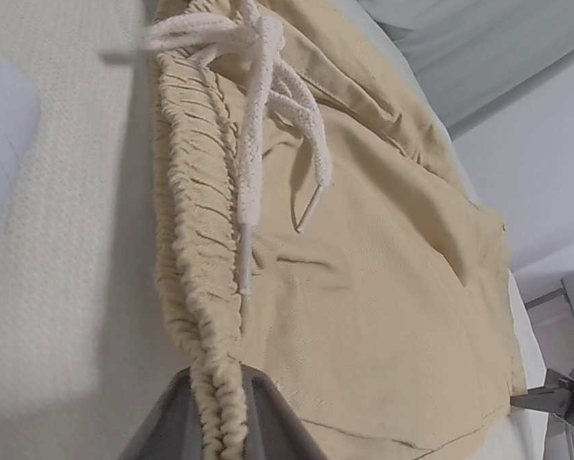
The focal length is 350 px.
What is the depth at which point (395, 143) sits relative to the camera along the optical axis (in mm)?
236

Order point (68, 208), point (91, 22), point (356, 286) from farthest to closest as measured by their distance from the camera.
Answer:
point (356, 286) > point (91, 22) > point (68, 208)

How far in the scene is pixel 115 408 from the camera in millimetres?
70

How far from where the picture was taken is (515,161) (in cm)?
182.4

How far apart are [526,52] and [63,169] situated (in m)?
2.178

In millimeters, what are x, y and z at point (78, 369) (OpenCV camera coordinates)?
(-44, 32, 66)

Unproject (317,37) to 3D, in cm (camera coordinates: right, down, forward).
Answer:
(1.8, -9.6, 16.5)

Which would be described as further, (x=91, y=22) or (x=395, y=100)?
(x=395, y=100)

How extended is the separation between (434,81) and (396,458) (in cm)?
190.1

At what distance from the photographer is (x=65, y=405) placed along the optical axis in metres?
0.061

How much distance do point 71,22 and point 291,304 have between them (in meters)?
0.128

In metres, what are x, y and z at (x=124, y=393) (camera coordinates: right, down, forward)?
(-0.036, 0.039, 0.073)

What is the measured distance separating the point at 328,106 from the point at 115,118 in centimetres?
12.6

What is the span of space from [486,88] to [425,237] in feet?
6.461

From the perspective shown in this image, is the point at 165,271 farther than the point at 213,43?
No

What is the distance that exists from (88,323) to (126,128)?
0.062 metres

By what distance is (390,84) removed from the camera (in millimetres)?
208

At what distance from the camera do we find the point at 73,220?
0.077 meters

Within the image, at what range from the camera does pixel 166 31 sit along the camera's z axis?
102 millimetres

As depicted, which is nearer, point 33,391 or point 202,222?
point 33,391

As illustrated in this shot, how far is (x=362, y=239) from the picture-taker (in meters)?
0.177

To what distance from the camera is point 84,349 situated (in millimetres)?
69

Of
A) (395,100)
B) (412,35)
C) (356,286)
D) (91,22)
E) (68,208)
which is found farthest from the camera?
(412,35)
